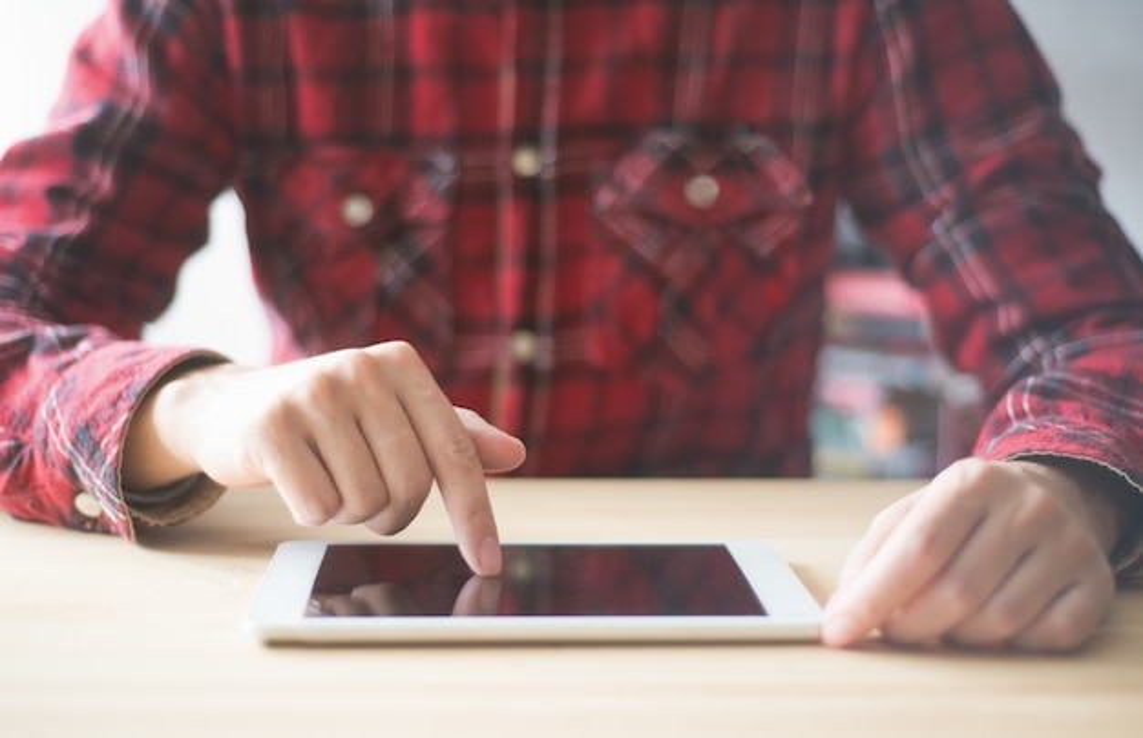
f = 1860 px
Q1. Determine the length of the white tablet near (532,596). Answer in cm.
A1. close to 19.3 cm

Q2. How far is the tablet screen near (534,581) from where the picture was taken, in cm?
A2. Roughly 66.5 cm from the viewpoint.

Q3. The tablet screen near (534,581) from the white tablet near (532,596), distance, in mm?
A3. Straight line: 17 mm.

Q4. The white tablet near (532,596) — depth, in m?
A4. Roughly 0.648 m.

